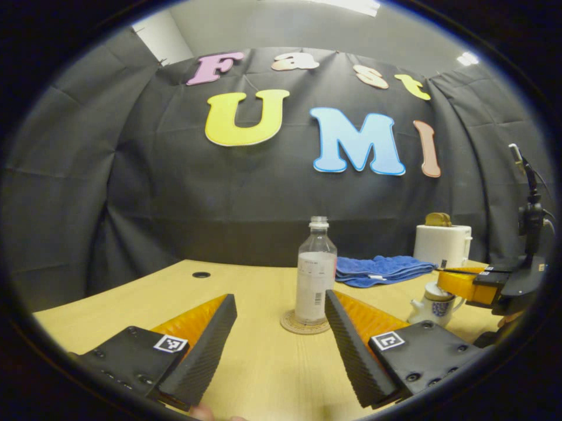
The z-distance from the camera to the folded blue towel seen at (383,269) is 49.2cm.
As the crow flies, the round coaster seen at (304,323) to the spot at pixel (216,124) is 77.5cm.
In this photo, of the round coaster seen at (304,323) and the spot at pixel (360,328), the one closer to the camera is the spot at pixel (360,328).
